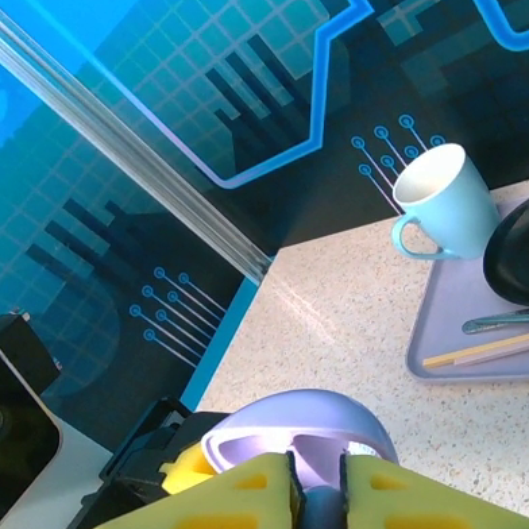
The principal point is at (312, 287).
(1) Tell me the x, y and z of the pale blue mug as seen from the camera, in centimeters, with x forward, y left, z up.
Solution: 49.8, -12.1, 9.1
